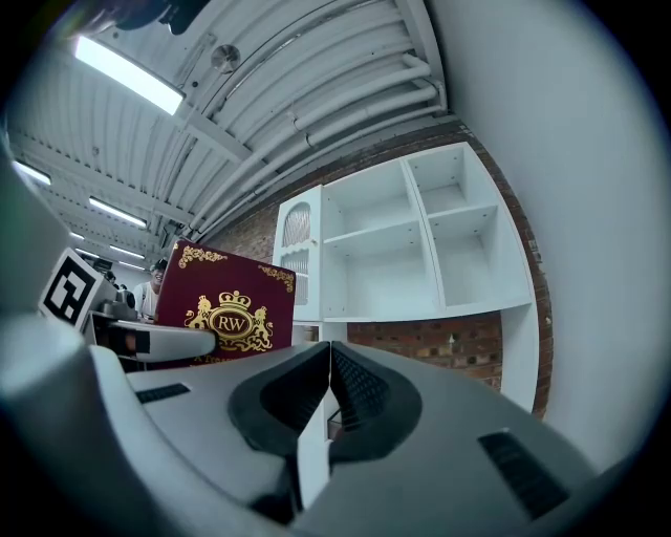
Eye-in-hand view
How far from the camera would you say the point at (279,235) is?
~0.802m

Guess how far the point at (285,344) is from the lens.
~0.181m

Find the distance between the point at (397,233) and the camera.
~0.576m

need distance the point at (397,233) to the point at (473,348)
~0.610m

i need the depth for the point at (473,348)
~0.514m

